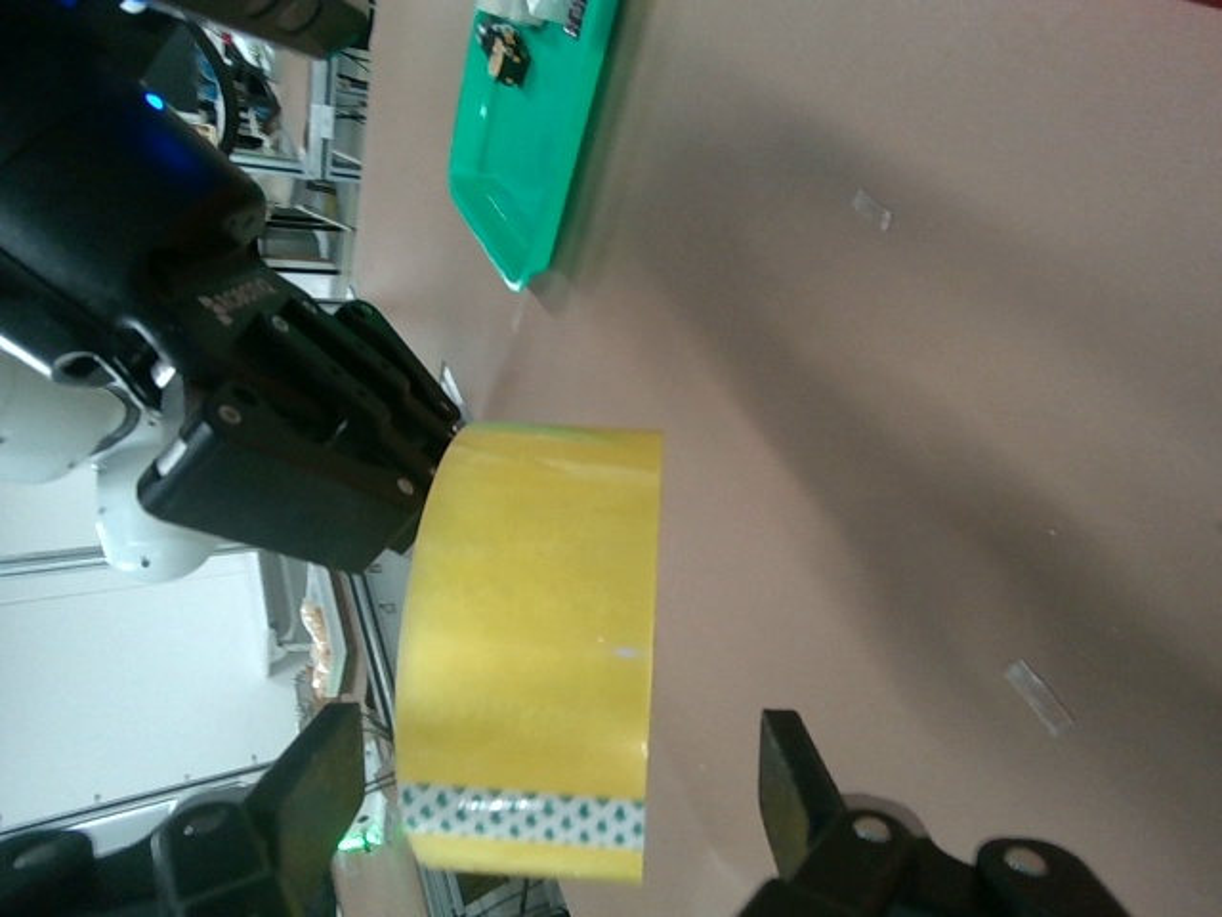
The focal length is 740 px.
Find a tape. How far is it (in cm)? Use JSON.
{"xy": [535, 640], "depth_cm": 14.5}
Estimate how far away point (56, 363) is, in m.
0.167
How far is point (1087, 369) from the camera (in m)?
0.291
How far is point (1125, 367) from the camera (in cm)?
28.0
